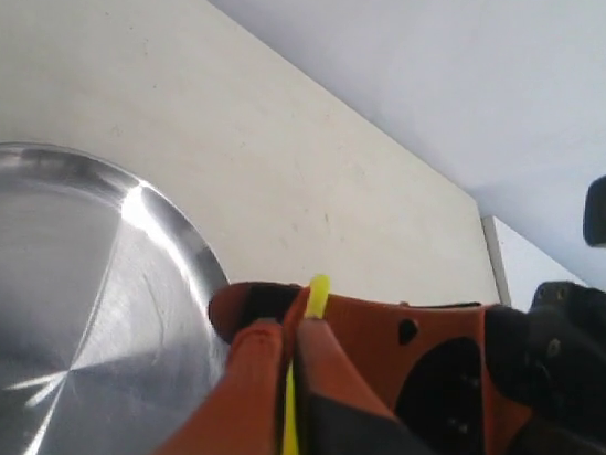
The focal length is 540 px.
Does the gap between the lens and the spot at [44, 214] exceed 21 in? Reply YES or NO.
NO

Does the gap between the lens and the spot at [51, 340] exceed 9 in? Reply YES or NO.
YES

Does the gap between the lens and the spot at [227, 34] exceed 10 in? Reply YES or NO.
YES

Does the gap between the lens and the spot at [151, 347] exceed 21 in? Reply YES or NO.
NO

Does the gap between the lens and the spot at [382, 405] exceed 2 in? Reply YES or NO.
YES

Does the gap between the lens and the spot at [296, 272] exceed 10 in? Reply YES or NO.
YES

